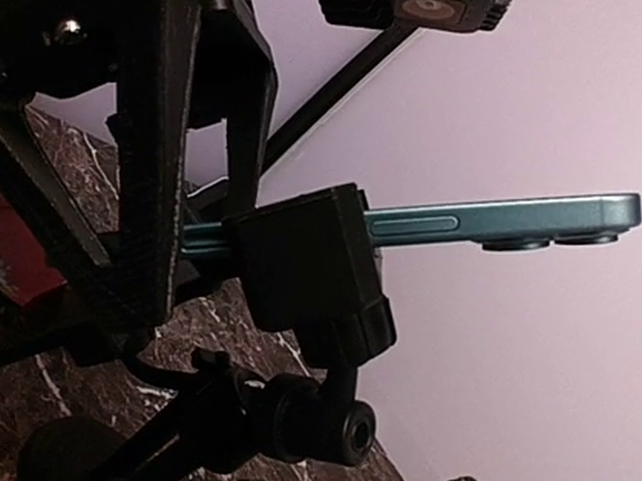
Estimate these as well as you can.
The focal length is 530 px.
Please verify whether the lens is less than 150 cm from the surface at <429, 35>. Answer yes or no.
yes

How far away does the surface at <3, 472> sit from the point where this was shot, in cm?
27.3 cm

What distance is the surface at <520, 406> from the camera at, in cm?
67.4 cm

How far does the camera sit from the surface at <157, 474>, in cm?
16.4 cm

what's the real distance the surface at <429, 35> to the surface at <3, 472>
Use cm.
91.3 cm

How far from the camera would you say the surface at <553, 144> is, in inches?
29.2 in

